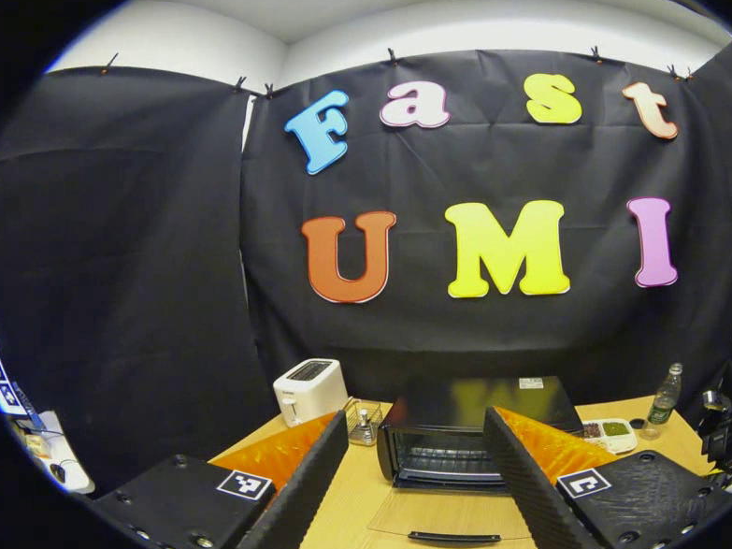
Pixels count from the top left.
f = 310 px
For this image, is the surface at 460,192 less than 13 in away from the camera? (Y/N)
N
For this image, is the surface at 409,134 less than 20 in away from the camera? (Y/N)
N
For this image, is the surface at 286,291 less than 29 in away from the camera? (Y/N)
N
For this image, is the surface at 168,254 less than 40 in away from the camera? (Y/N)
Y
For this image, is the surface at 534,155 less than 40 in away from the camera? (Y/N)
Y
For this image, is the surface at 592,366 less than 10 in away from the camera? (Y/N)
N
